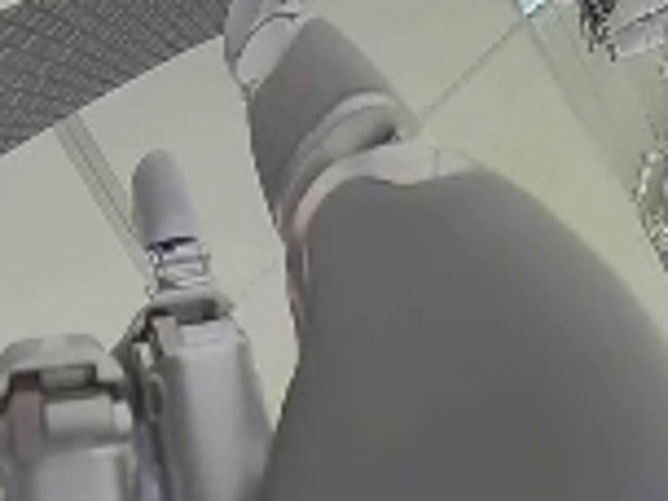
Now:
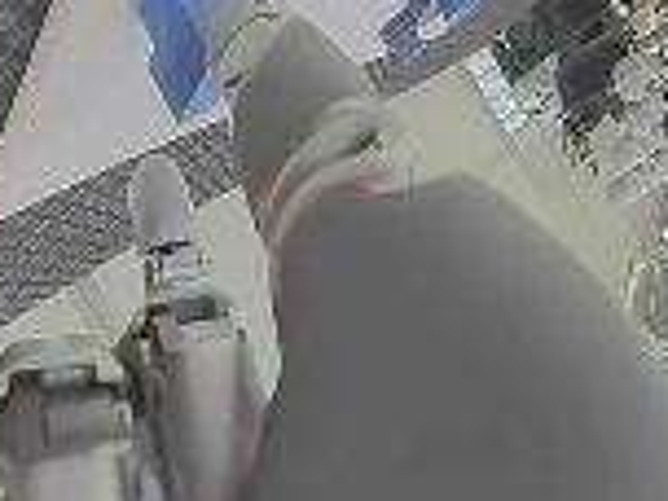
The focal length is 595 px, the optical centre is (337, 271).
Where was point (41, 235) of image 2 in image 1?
[28, 51]
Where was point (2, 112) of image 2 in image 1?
out of view
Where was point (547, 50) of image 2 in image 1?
out of view
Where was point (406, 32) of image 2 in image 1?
out of view
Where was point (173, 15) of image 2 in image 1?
out of view
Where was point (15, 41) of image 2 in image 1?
out of view
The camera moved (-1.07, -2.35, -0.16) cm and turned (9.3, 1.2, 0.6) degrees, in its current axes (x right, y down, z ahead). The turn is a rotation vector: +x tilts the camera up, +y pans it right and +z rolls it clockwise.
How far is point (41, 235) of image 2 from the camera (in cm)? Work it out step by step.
In image 1: (28, 51)
Lens distortion: too large to triangulate
Depth ≈ 22.6 cm
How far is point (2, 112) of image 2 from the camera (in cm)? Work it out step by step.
In image 1: out of view, so can't triangulate
Depth ≈ 13.8 cm
